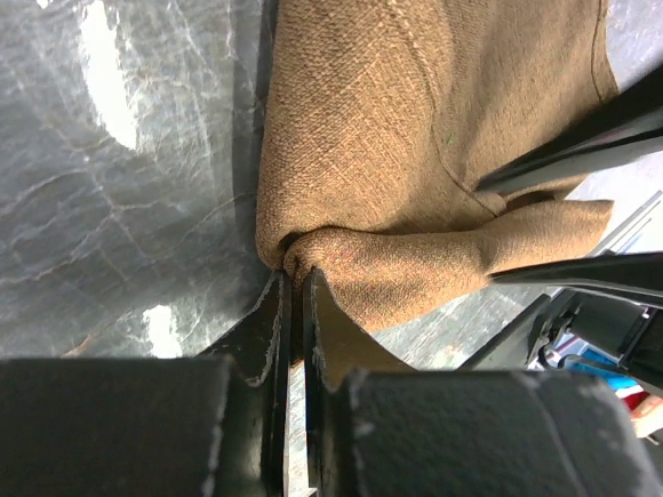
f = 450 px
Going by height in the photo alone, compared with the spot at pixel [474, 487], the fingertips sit higher.
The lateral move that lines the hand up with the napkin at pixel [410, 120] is 4 cm to the right.
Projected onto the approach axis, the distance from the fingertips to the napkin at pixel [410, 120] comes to 4 cm.
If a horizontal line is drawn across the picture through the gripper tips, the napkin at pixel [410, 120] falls above it.
